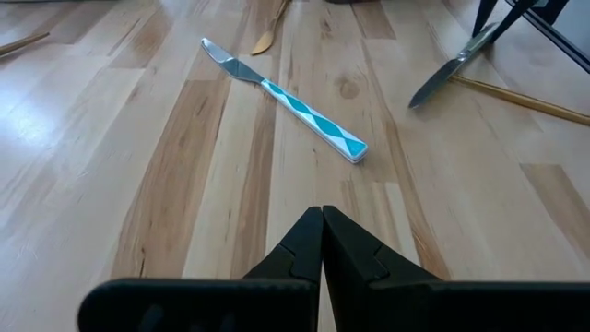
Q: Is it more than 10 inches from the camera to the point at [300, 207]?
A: No.
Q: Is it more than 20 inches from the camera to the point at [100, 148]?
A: No.
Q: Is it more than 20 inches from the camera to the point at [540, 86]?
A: No.
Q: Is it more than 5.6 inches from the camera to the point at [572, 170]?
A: Yes.
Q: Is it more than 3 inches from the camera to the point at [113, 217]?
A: Yes.
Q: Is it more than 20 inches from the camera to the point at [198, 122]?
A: No.
